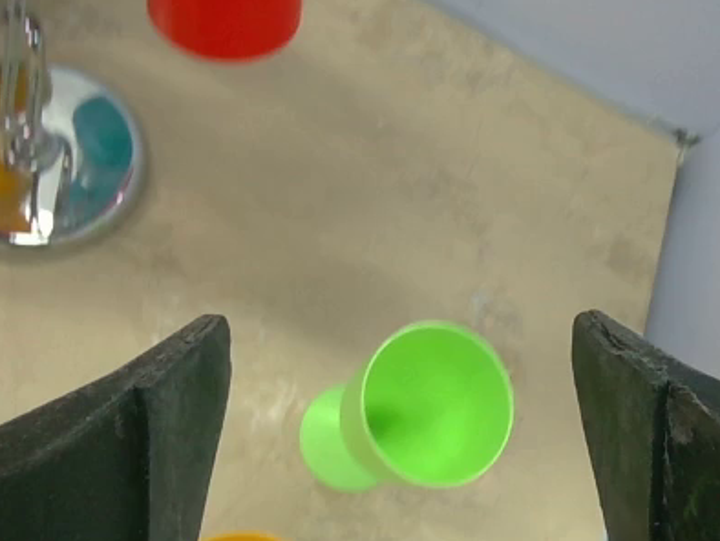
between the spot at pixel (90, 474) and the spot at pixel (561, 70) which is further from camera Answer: The spot at pixel (561, 70)
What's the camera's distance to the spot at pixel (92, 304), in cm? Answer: 49.9 centimeters
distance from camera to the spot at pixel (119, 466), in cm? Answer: 9.3 centimeters
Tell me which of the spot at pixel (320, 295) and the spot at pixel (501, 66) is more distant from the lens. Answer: The spot at pixel (501, 66)
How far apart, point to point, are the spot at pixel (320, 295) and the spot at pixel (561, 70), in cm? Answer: 35.0 centimeters
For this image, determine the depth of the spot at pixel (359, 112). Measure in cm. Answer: 60.9 centimeters
